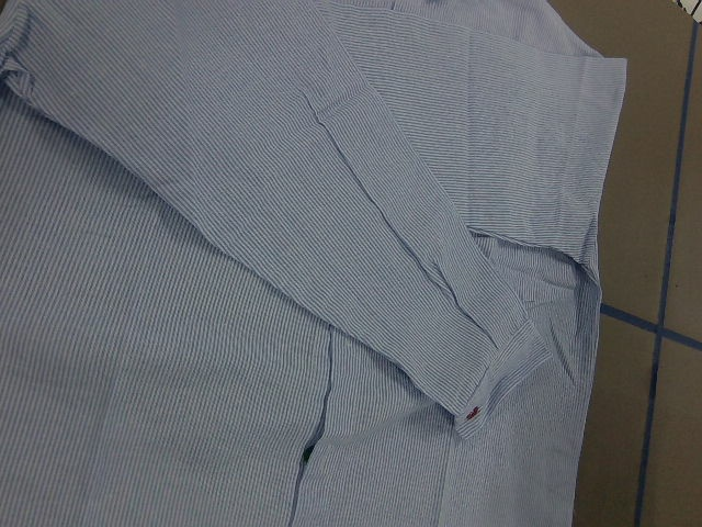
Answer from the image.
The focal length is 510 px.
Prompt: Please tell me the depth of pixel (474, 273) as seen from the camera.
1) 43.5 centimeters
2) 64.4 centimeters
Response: 1

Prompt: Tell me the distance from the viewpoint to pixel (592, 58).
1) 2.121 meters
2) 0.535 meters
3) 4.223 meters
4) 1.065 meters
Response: 2

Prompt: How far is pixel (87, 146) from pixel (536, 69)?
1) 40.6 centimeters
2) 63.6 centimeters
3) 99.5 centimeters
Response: 1

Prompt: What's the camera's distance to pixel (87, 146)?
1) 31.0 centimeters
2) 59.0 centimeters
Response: 1

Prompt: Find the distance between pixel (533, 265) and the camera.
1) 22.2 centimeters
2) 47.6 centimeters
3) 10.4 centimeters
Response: 2

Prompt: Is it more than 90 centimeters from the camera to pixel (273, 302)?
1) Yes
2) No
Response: 2

